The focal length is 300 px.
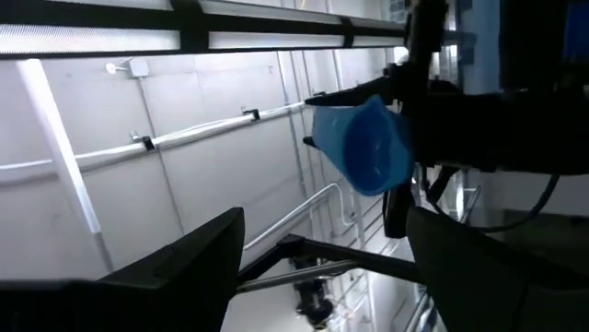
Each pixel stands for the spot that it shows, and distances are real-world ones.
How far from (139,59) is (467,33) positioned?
4152 mm

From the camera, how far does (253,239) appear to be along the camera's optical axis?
8.430 feet

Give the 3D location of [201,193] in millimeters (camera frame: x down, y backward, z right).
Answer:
(186, -2237, -710)

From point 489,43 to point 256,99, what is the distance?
3277 mm

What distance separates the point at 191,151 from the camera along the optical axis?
7.157 feet

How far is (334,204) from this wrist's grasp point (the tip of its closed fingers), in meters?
3.286

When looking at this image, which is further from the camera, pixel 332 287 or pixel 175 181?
pixel 332 287

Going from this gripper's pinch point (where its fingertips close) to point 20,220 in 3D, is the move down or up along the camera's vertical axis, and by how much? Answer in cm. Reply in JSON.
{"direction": "down", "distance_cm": 23.8}

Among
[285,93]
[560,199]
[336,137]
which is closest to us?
[336,137]

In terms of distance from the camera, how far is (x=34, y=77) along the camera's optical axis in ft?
3.868

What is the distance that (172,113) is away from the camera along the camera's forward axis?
81.67 inches

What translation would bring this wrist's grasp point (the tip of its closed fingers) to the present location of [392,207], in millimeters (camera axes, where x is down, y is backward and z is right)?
(14, -141, 72)

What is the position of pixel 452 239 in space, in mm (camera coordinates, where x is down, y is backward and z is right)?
(19, -79, 42)

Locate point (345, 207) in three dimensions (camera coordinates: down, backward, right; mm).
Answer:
(448, -3469, 587)

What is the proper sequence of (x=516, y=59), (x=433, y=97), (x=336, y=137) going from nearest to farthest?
(x=336, y=137), (x=433, y=97), (x=516, y=59)

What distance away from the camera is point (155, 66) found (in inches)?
78.34

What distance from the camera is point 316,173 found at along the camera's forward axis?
10.192 feet

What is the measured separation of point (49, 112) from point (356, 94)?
1444 millimetres

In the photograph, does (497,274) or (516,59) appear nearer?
(497,274)

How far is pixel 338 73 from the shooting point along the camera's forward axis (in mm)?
3223

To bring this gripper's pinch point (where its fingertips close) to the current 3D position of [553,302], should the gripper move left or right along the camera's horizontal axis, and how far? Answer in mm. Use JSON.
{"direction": "right", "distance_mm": 35}

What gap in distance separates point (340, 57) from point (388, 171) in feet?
10.912

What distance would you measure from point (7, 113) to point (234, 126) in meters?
1.347

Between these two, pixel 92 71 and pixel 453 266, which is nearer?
pixel 453 266

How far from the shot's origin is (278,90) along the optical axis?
108.08 inches

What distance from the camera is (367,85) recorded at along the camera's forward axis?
23.4cm

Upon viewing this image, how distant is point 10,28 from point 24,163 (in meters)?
0.956
